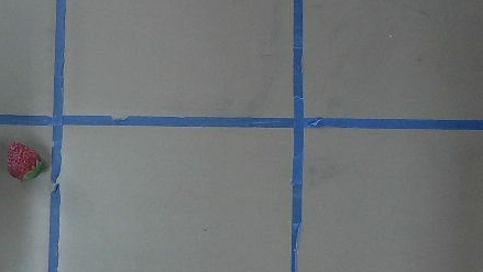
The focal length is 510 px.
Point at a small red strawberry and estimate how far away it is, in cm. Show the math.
Location: (24, 165)
Edge pixels: (8, 148), (36, 176)
Size in pixels = sqrt((36 - 8)^2 + (176 - 148)^2) = 40 px
True size ≈ 3.8 cm
Depth = focal length * true size / size in pixels = 510 * 3.8 / 40 = 48.5 cm
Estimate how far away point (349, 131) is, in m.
0.520
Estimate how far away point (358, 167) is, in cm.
51.9
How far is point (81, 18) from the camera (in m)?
0.521
